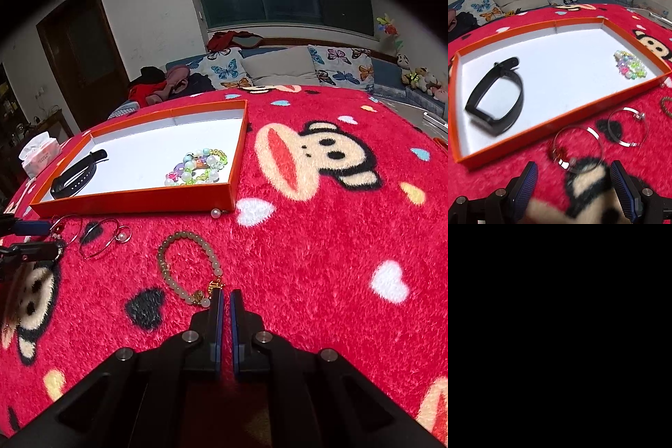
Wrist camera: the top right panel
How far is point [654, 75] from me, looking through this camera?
209mm.
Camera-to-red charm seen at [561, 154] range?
133mm.
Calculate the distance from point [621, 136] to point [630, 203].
92mm.
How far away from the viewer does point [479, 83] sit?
155mm.
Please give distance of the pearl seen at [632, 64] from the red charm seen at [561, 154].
177mm.
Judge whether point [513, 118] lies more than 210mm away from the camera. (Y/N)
N.
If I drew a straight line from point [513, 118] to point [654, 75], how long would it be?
229mm.
